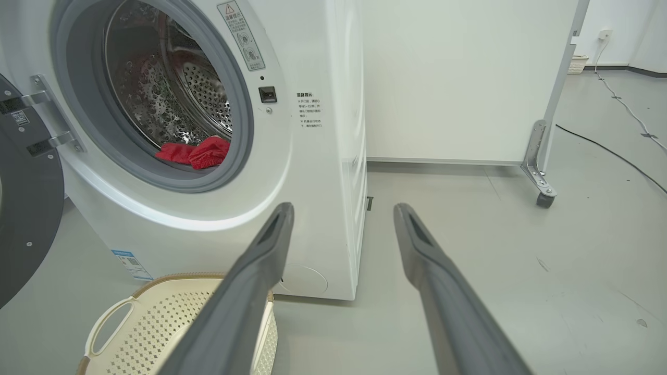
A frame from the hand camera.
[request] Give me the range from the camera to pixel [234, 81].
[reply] I'd say 323mm.
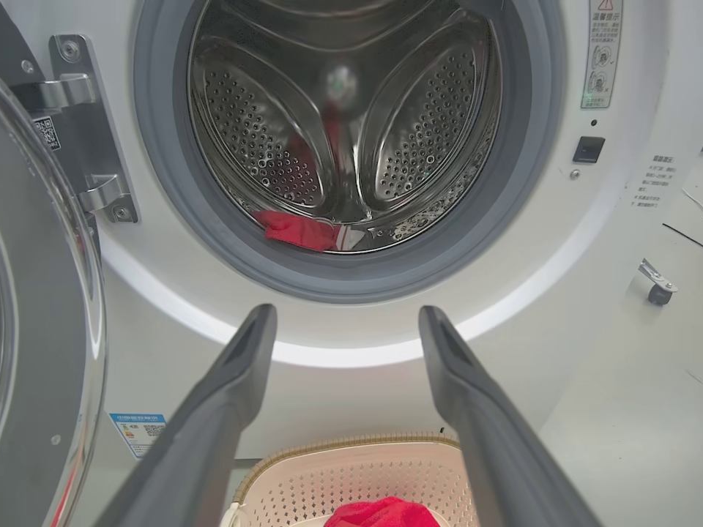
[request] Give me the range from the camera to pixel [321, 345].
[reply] I'd say 382mm.
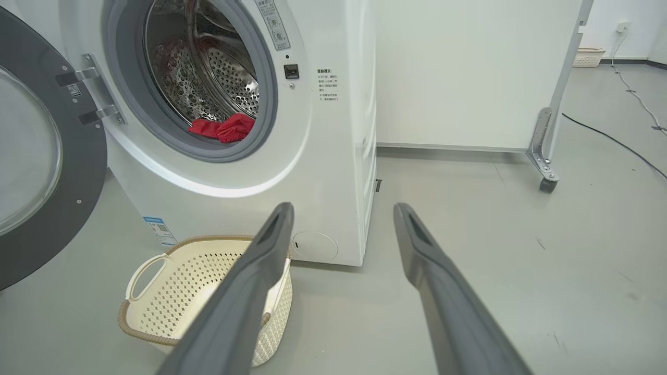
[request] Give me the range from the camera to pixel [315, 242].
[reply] I'd say 558mm.
